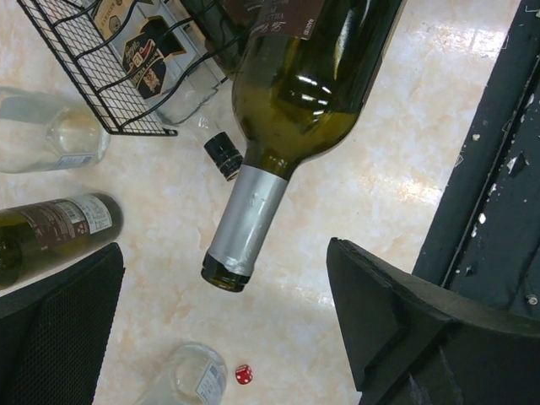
Operator: If an editor dragged the two together until they overlapped, respecting occlusion by depth, which of the wine bottle seen at <23, 131> or the brown label seen at <287, 16> would stay fully visible?
A: the wine bottle
B: the brown label
Robot: B
Operator: Is the sign of range_to(the brown label seen at <287, 16>) minus range_to(the wine bottle seen at <23, 131>) positive or negative?
A: positive
B: negative
Robot: B
Operator: Suppose the wrist-camera picture is spun 180 degrees. Of the wine bottle seen at <23, 131> or the brown label seen at <287, 16>, which ends up closer to the image's bottom?
A: the wine bottle
B: the brown label
Robot: B
Operator: Which edge should a side-to-side scan start from, left or right, if the brown label seen at <287, 16> is meant to come ahead of the wine bottle seen at <23, 131>?
A: right
B: left
Robot: A
Operator: Which of the gripper's sides, right or left, faces away from the wine bottle seen at <23, 131> from the wrist camera's view?
A: right
B: left
Robot: A
